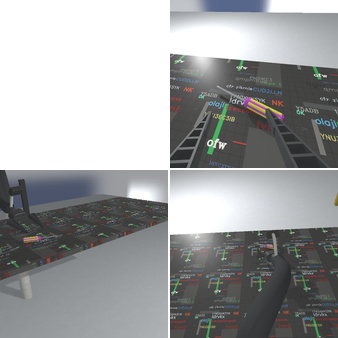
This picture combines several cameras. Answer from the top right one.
Input: Determine whether the gripper is lined up with the screwdriver at pixel (255, 105) to a tolerance of 0.05 m.
Output: Yep.
Input: What depth does the camera see the screwdriver at pixel (255, 105) at? Reply in plain English.
Output: Depth: 0.209 m.
